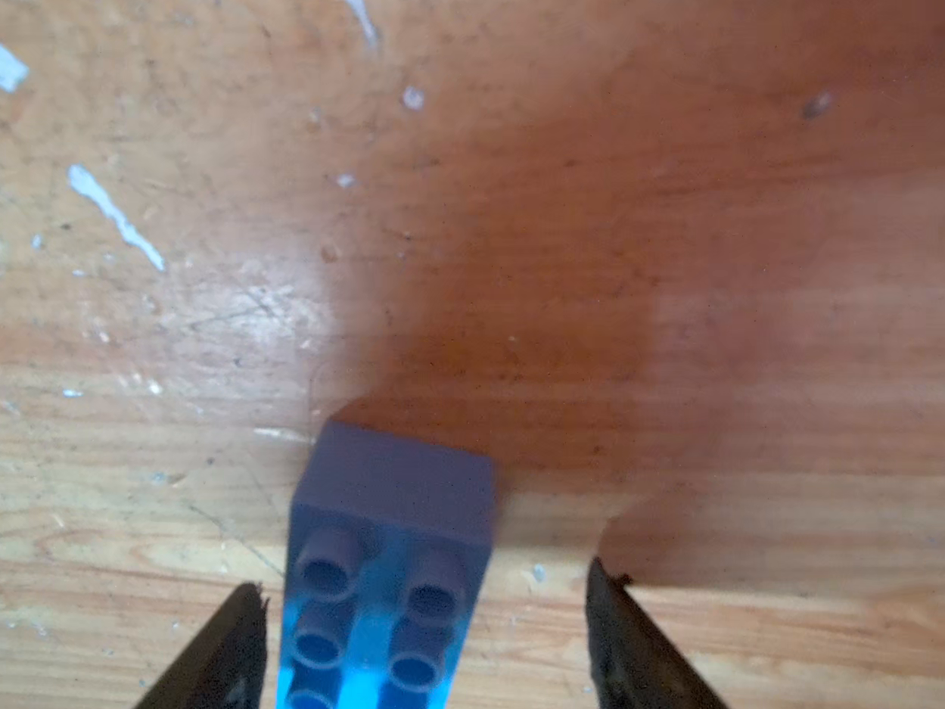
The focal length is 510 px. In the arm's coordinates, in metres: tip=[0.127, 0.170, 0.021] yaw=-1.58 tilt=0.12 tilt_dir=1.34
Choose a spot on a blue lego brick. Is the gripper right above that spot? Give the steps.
Blue lego brick: at (389, 551)
Where the gripper would land: (431, 612)
Gap right in the image ≈ -0.005 m
Gap up in the image ≈ 0.023 m
Image right, in the arm's axes = (cos(yaw), sin(yaw)) = (cos(-1.58), sin(-1.58)) = (-0.009, -1.000)
Image up, in the arm's axes = (-sin(yaw), cos(yaw)) = (1.000, -0.009)
Move = gap right * image right + gap up * image up = -0.005 * (-0.009, -1.000) + 0.023 * (1.000, -0.009) = (0.023, 0.005) m
Target = tip + move = (0.127, 0.170) + (0.023, 0.005) = (0.150, 0.175) m
Length of the move = sqrt(0.023^2 + 0.005^2) = 0.024 m
Lined up (within 0.02 m)? 0.024 >= 0.02, so no
